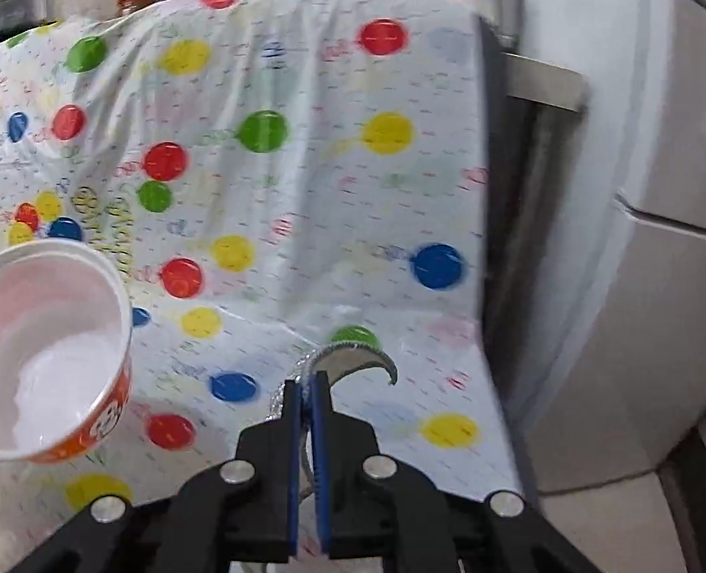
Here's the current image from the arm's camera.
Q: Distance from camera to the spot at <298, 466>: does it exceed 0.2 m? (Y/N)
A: N.
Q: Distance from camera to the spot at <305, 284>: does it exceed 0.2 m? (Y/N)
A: Y.
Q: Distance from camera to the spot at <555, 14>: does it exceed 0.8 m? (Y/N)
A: N.
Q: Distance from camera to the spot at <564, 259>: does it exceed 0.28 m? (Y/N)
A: Y.
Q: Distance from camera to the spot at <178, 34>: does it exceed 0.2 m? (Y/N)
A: Y.
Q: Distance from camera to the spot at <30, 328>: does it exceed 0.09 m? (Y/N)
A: Y.
